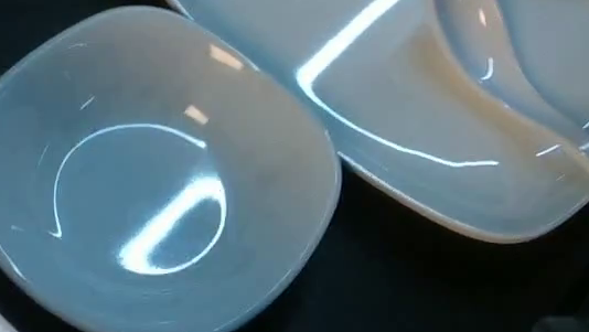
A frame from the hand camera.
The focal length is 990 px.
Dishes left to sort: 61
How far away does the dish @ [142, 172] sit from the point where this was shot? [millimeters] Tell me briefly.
I'd estimate 375 millimetres.
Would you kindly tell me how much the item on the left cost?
I'm sorry, but I can't tell its price from the photo.
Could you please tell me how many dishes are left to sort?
There are 61 dishes left to sort.
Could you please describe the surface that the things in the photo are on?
They are on a dark, black-looking surface.
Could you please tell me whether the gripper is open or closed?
Can't tell; it isn't clearly visible
